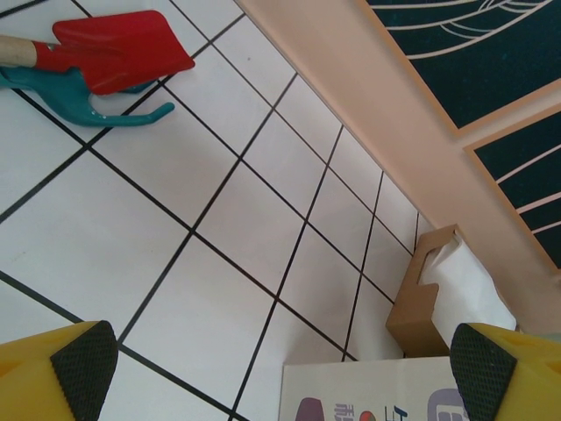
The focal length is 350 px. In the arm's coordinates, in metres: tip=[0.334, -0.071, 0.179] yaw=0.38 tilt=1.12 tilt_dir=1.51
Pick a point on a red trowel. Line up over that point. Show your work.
Red trowel: pixel (119, 52)
Where the gripper would land: (92, 369)
Gap right in the picture ~ -0.042 m (measured in the arm's xy plane; from this camera angle, the point appears right of the landing spot)
Gap up in the picture ~ 0.224 m
Picture right, in the arm's axes = (cos(yaw), sin(yaw)) = (cos(0.38), sin(0.38)) = (0.929, 0.371)
Picture up, in the arm's axes = (-sin(yaw), cos(yaw)) = (-0.371, 0.929)
Move = gap right * picture right + gap up * picture up = -0.042 * (0.929, 0.371) + 0.224 * (-0.371, 0.929) = (-0.122, 0.193) m
New position = tip + move = (0.334, -0.071) + (-0.122, 0.193) = (0.212, 0.122) m
Length of the move = sqrt((-0.122)**2 + 0.193**2) = 0.228 m
Lined up before moving (within 0.02 m)? 0.228 >= 0.02, so no
